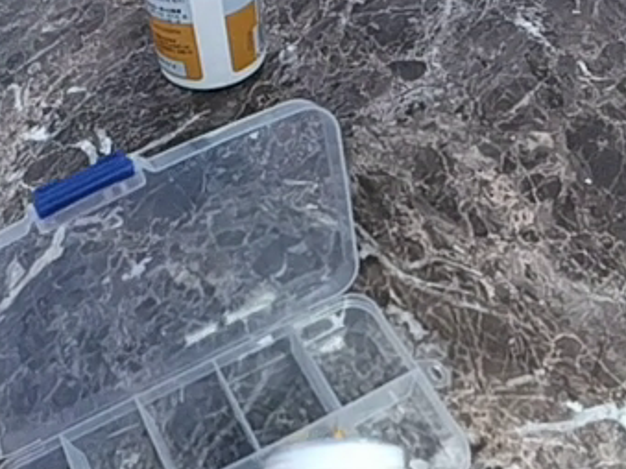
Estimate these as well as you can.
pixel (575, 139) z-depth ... 254 millimetres
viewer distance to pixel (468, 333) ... 201 millimetres
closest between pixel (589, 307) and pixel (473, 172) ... pixel (589, 307)
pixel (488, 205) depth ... 233 millimetres
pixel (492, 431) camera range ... 181 millimetres
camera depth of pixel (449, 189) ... 238 millimetres
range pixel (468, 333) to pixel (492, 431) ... 34 millimetres
